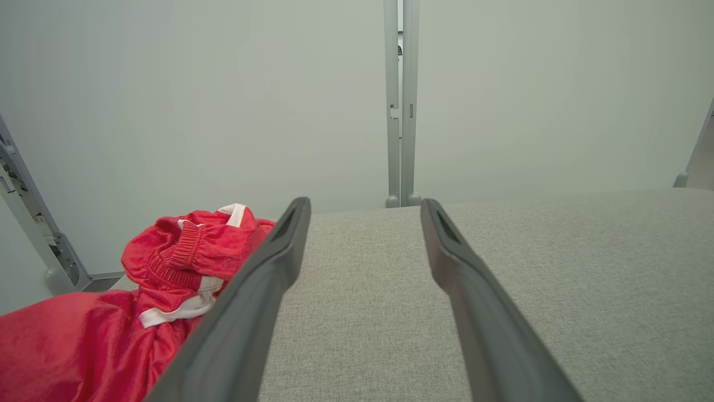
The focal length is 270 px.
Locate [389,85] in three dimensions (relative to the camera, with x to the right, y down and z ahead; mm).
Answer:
(82, -274, 699)

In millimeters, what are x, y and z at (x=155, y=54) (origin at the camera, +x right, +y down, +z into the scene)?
(-475, -323, 625)

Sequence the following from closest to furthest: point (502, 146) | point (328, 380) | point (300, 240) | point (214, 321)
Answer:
point (214, 321)
point (300, 240)
point (328, 380)
point (502, 146)

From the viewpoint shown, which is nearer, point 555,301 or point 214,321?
point 214,321

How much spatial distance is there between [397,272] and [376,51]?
56.0cm

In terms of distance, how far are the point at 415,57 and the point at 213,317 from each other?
0.736 meters

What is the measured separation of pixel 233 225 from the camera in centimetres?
29.8

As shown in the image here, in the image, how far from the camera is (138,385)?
0.192m

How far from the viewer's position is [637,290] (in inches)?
10.49

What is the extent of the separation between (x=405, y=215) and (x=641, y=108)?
843 mm

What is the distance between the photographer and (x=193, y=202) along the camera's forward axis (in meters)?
0.782

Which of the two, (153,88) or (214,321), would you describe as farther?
(153,88)

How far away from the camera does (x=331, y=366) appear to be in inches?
8.94

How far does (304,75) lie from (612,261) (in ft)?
2.207

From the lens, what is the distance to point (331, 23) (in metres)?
0.633

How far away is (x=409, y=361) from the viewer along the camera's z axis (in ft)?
0.738

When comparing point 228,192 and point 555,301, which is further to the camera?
point 228,192

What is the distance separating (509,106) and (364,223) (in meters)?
0.571

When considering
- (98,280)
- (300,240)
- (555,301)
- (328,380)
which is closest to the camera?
(300,240)

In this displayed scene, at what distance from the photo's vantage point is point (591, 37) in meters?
0.673

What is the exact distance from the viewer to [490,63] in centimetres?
68.9

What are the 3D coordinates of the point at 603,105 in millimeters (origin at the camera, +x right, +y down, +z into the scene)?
(692, -245, 744)

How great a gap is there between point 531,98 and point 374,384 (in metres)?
0.799
